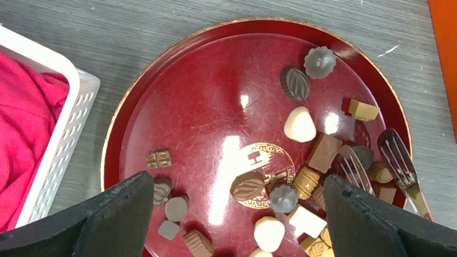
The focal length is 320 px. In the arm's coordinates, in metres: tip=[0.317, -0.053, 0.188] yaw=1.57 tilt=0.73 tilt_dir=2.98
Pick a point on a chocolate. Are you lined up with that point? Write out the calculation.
Chocolate: pixel (197, 243)
Going straight down, the gripper lands at: (215, 133)
Offset right in the image ≈ -0.021 m
Offset up in the image ≈ -0.106 m
Image right, in the arm's axes = (cos(yaw), sin(yaw)) = (cos(1.57), sin(1.57)) = (0.001, 1.000)
Image up, in the arm's axes = (-sin(yaw), cos(yaw)) = (-1.000, 0.001)
Move = offset right * image right + offset up * image up = -0.021 * (0.001, 1.000) + (-0.106) * (-1.000, 0.001) = (0.106, -0.021) m
Goal = tip + move = (0.317, -0.053) + (0.106, -0.021) = (0.423, -0.074) m
Length of the move = sqrt(0.106^2 + (-0.021)^2) = 0.108 m
Lined up (within 0.02 m)? 0.108 >= 0.02, so no
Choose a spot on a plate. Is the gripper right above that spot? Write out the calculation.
Plate: pixel (206, 107)
Going straight down, the gripper lands at: (215, 133)
Offset right in the image ≈ -0.009 m
Offset up in the image ≈ 0.026 m
Image right, in the arm's axes = (cos(yaw), sin(yaw)) = (cos(1.57), sin(1.57)) = (0.001, 1.000)
Image up, in the arm's axes = (-sin(yaw), cos(yaw)) = (-1.000, 0.001)
Move = offset right * image right + offset up * image up = -0.009 * (0.001, 1.000) + 0.026 * (-1.000, 0.001) = (-0.026, -0.009) m
Goal = tip + move = (0.317, -0.053) + (-0.026, -0.009) = (0.291, -0.062) m
Length of the move = sqrt((-0.026)^2 + (-0.009)^2) = 0.028 m
Lined up (within 0.02 m)? 0.028 >= 0.02, so no
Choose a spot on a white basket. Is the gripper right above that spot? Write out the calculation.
White basket: pixel (19, 47)
Going straight down, the gripper lands at: (215, 133)
Offset right in the image ≈ -0.132 m
Offset up in the image ≈ 0.070 m
Image right, in the arm's axes = (cos(yaw), sin(yaw)) = (cos(1.57), sin(1.57)) = (0.001, 1.000)
Image up, in the arm's axes = (-sin(yaw), cos(yaw)) = (-1.000, 0.001)
Move = offset right * image right + offset up * image up = -0.132 * (0.001, 1.000) + 0.070 * (-1.000, 0.001) = (-0.070, -0.132) m
Goal = tip + move = (0.317, -0.053) + (-0.070, -0.132) = (0.247, -0.185) m
Length of the move = sqrt((-0.070)^2 + (-0.132)^2) = 0.149 m
Lined up (within 0.02 m)? 0.149 >= 0.02, so no
